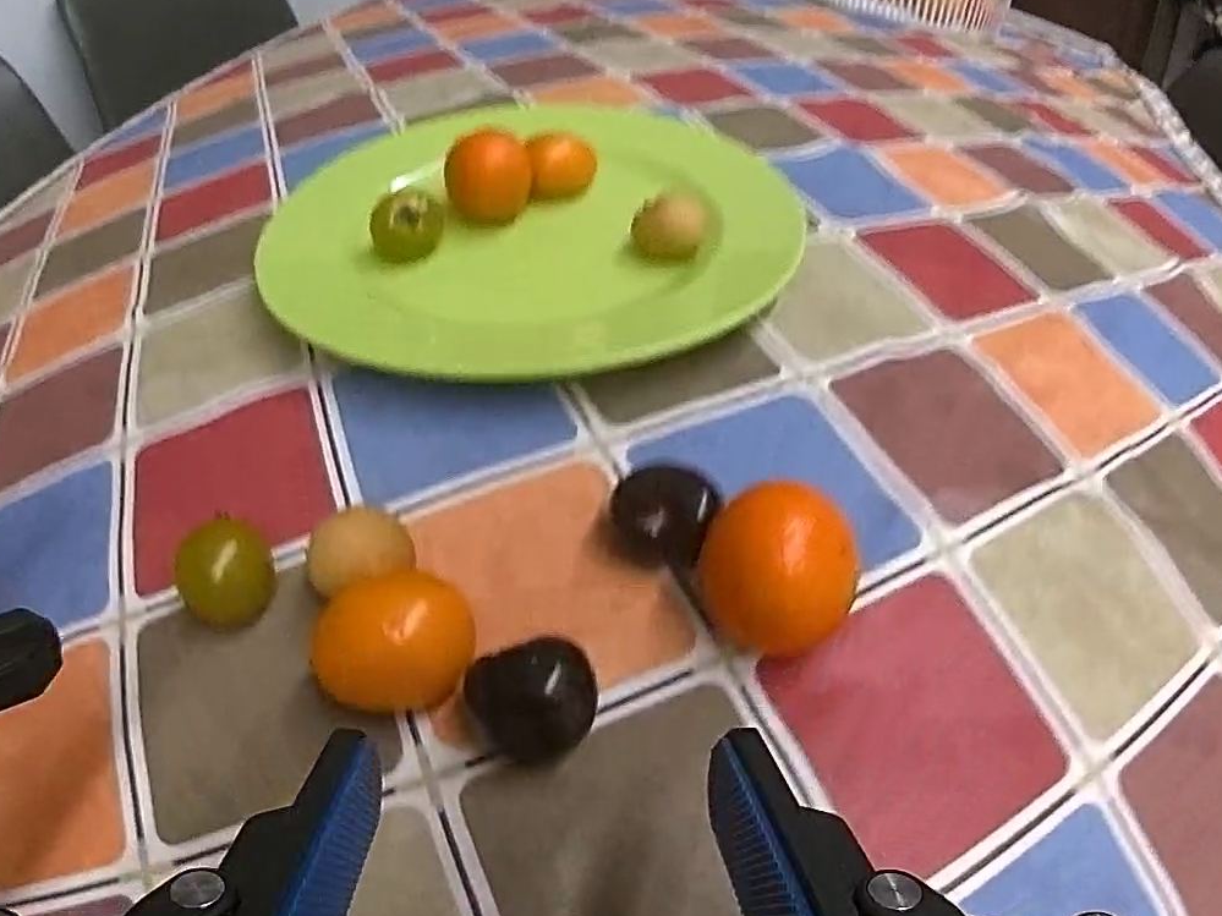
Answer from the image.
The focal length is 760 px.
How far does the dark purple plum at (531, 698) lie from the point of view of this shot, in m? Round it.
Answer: ~0.15m
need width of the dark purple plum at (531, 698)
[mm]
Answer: ~28mm
